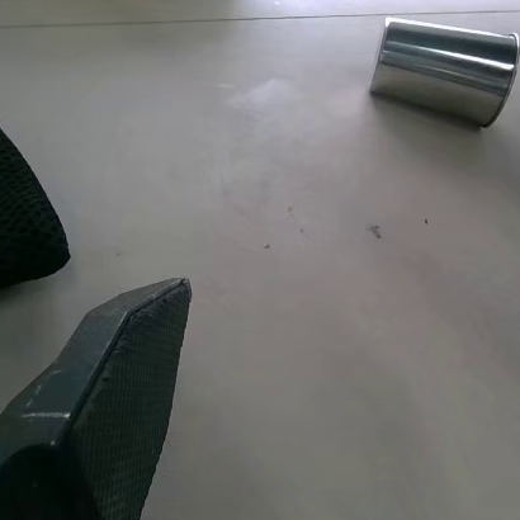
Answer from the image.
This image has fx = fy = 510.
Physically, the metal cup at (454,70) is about 78 millimetres in length.
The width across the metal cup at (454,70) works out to 46 millimetres.
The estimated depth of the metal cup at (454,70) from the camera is 286 millimetres.
